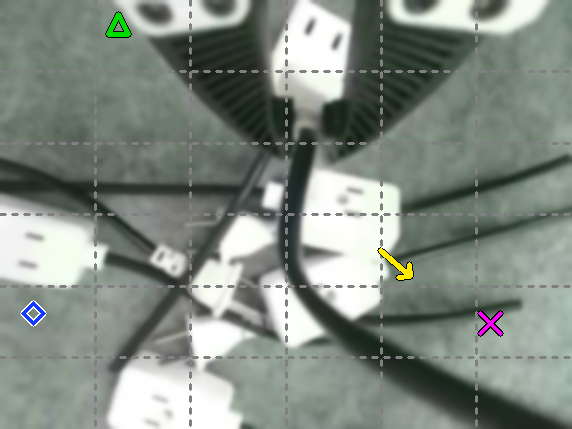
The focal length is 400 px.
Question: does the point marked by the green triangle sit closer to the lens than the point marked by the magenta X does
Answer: yes

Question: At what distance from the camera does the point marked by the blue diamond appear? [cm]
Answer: 18.1 cm

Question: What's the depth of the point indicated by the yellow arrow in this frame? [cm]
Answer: 20.2 cm

